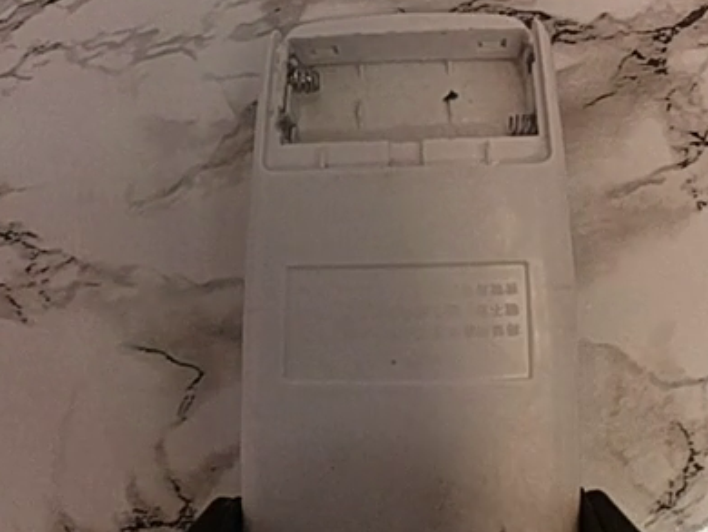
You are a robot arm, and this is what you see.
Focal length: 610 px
Using depth, how far is the spot at pixel (327, 347) from the spot at pixel (500, 374)? A rough figure will do. roughly 3 cm
I want to know how far the remote control near (405, 344) is from the spot at pixel (256, 276). A rough figure will do. roughly 3 cm
Depth reading at the spot at pixel (509, 331)? A rough figure will do. roughly 9 cm
What's the depth of the remote control near (405, 344) in this frame? A rough figure will do. roughly 9 cm
